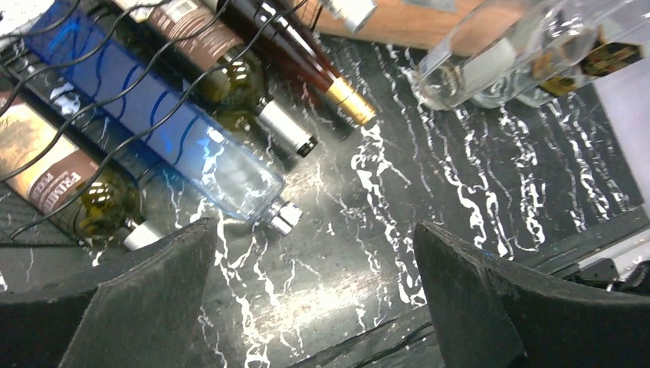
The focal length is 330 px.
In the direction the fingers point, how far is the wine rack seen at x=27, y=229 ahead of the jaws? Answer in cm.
9.1cm.
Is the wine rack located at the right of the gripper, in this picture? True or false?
False.
